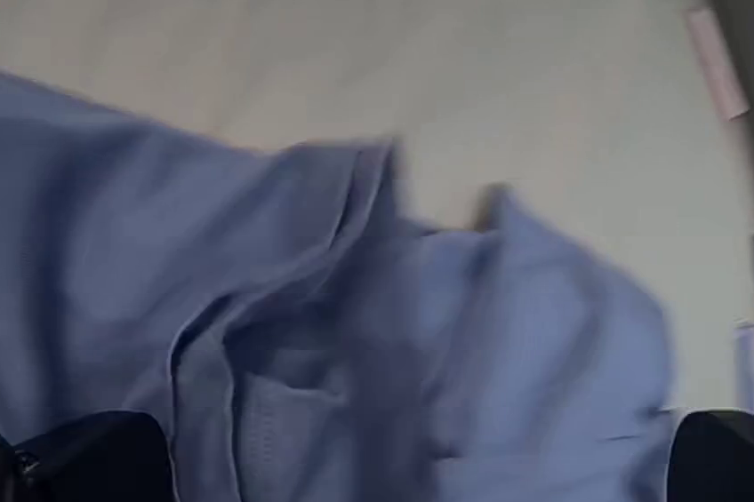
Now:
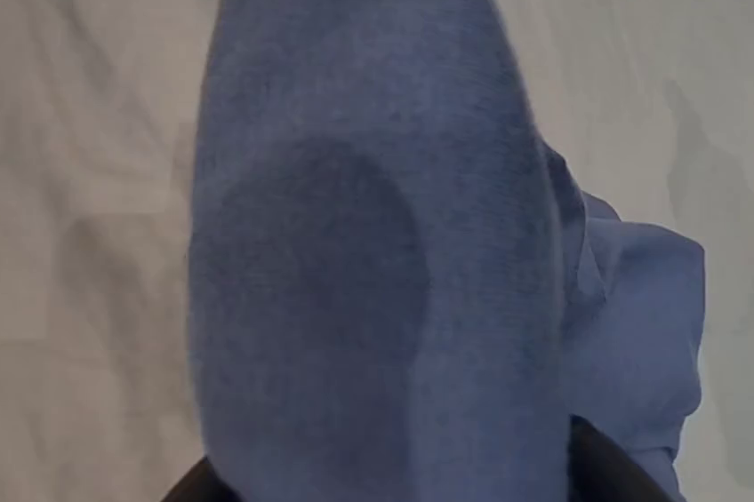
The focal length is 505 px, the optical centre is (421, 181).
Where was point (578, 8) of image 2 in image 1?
out of view
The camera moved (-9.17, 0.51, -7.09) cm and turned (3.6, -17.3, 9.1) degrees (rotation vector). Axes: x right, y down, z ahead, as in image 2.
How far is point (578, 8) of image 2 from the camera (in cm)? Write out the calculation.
In image 1: out of view, so can't triangulate
Estimated depth ≈ 30.1 cm
